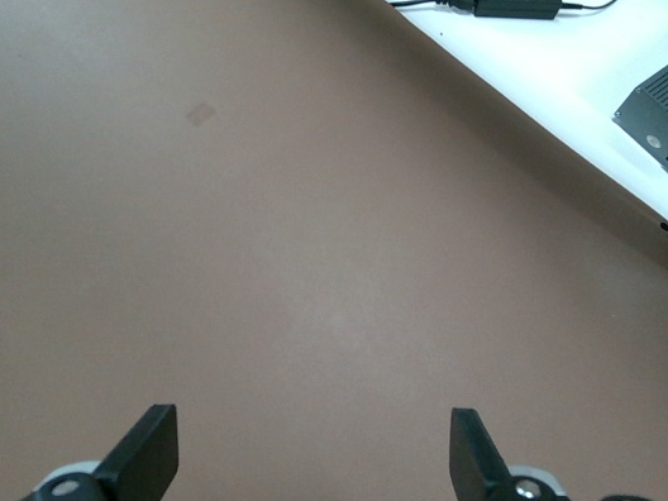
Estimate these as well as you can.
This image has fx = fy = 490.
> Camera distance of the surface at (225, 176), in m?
Maybe 0.540m.
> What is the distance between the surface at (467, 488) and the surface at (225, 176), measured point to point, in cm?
Estimated: 46.2cm.
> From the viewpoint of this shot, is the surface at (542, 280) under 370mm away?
No.
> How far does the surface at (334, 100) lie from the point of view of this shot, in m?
0.571m from the camera.
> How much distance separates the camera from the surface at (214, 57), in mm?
Somewhere near 598mm.
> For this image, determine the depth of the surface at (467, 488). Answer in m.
The camera is 0.129m from the surface at (467, 488).
